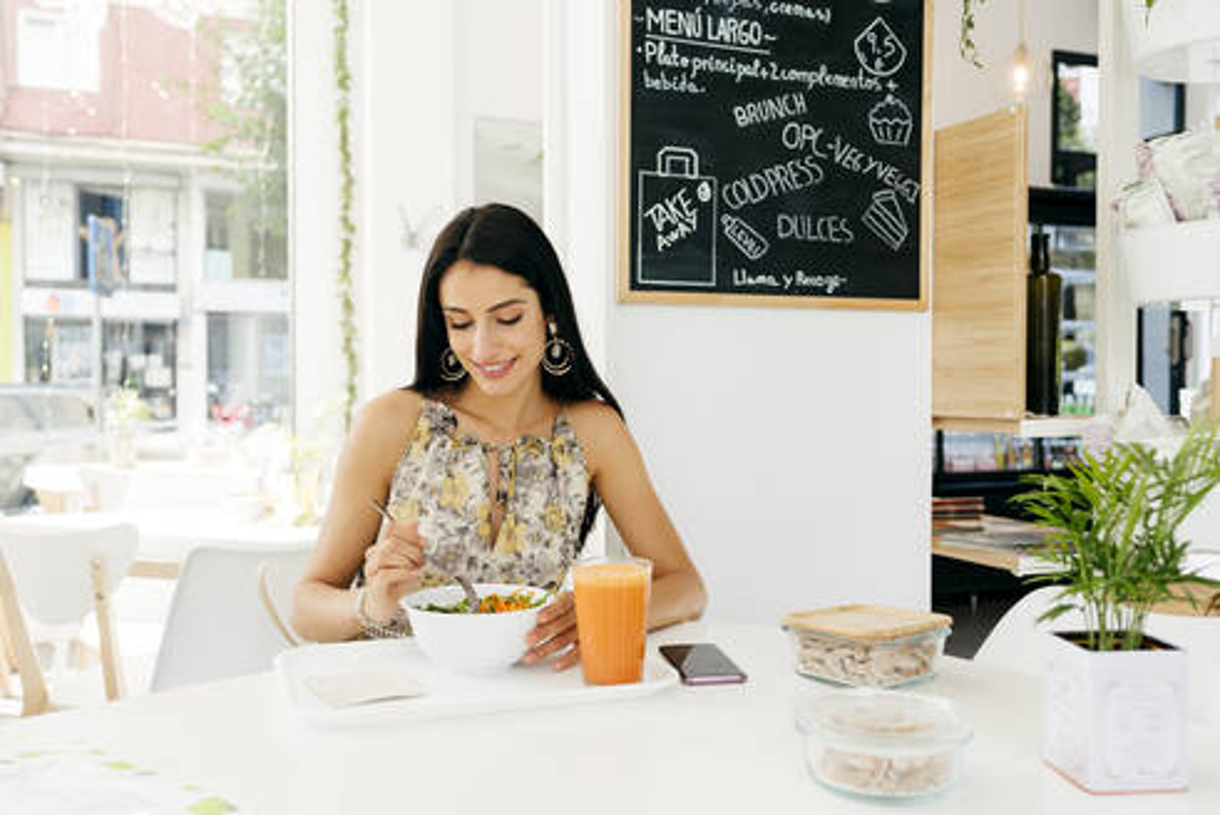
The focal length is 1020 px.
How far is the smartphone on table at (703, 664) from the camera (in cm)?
126.5
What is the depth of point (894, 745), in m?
0.89
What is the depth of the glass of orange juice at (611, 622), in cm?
121.6
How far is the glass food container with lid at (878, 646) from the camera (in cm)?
120.6
